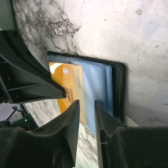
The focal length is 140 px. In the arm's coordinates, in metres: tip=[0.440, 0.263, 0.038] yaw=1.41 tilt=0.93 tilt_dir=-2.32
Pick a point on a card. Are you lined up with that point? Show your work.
Card: pixel (63, 80)
Going straight down, the gripper lands at: (94, 99)
Offset right in the picture ≈ -0.054 m
Offset up in the picture ≈ 0.009 m
Picture right, in the arm's axes = (cos(yaw), sin(yaw)) = (cos(1.41), sin(1.41)) = (0.160, 0.987)
Picture up, in the arm's axes = (-sin(yaw), cos(yaw)) = (-0.987, 0.160)
Move = offset right · picture right + offset up · picture up = -0.054 · (0.160, 0.987) + 0.009 · (-0.987, 0.160) = (-0.018, -0.052) m
Target = tip + move = (0.440, 0.263) + (-0.018, -0.052) = (0.422, 0.211) m
Distance to move = √((-0.018)² + (-0.052)²) = 0.055 m
Lined up (within 0.02 m)? 0.055 ≥ 0.02, so no
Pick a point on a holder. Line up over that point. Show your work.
Holder: pixel (98, 87)
Going straight down, the gripper lands at: (94, 99)
Offset right in the picture ≈ 0.006 m
Offset up in the picture ≈ 0.016 m
Picture right, in the arm's axes = (cos(yaw), sin(yaw)) = (cos(1.41), sin(1.41)) = (0.160, 0.987)
Picture up, in the arm's axes = (-sin(yaw), cos(yaw)) = (-0.987, 0.160)
Move = offset right · picture right + offset up · picture up = 0.006 · (0.160, 0.987) + 0.016 · (-0.987, 0.160) = (-0.015, 0.008) m
Target = tip + move = (0.440, 0.263) + (-0.015, 0.008) = (0.425, 0.271) m
Distance to move = √((-0.015)² + 0.008²) = 0.017 m
Lined up before moving (within 0.02 m)? 0.017 < 0.02, so yes
